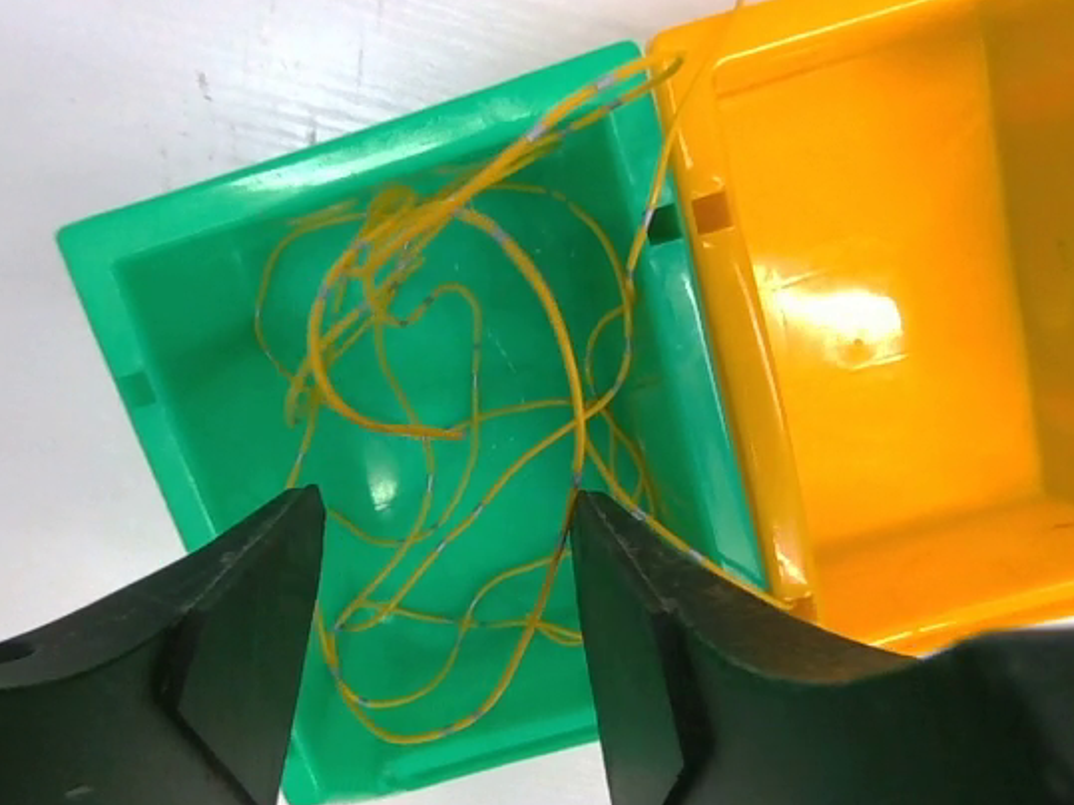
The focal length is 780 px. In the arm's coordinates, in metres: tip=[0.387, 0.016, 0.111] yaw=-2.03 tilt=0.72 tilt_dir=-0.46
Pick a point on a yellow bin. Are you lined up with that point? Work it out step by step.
Yellow bin: pixel (893, 140)
Spot straight below the gripper: (457, 422)
Gap right in the picture ~ 0.124 m
Gap up in the picture ~ 0.080 m
Picture right, in the arm's axes = (cos(yaw), sin(yaw)) = (cos(-2.03), sin(-2.03)) = (-0.443, -0.896)
Picture up, in the arm's axes = (-sin(yaw), cos(yaw)) = (0.896, -0.443)
Move = gap right * picture right + gap up * picture up = 0.124 * (-0.443, -0.896) + 0.080 * (0.896, -0.443) = (0.017, -0.147) m
New position = tip + move = (0.387, 0.016) + (0.017, -0.147) = (0.404, -0.131) m
Length of the move = sqrt(0.017**2 + (-0.147)**2) = 0.148 m
Lined up (within 0.02 m)? 0.148 >= 0.02, so no
